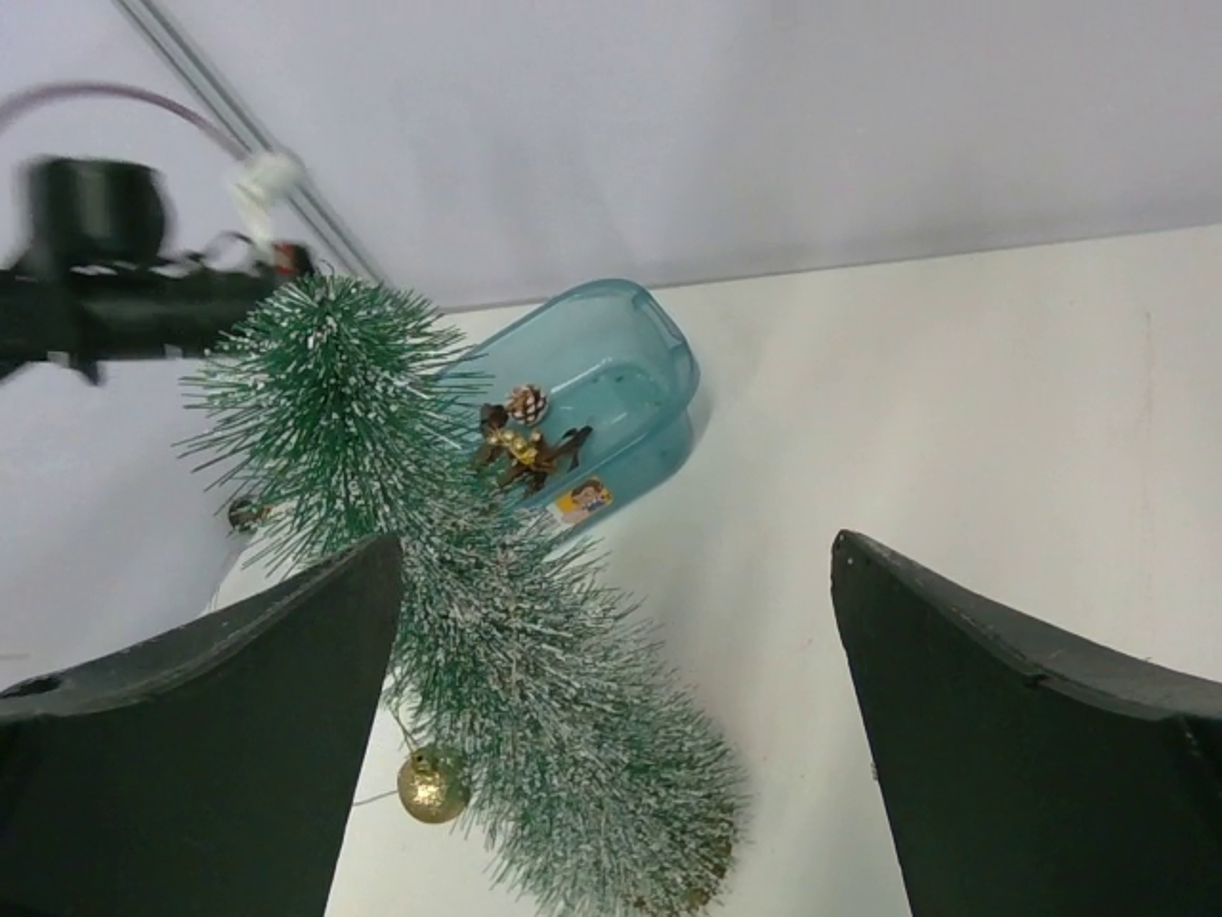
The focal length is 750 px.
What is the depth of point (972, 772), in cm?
9.0
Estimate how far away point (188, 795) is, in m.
0.076
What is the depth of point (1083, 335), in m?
0.558
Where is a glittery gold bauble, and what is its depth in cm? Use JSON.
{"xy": [434, 793], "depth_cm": 36.1}
